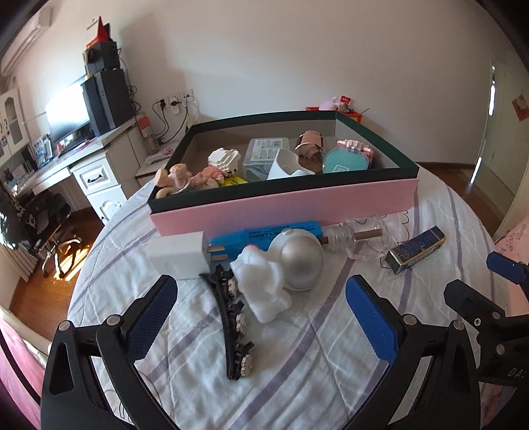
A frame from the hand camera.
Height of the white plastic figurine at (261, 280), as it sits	4.4 cm
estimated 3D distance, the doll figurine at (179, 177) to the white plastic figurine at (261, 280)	11.9 cm
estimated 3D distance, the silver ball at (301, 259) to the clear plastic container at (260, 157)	15.3 cm
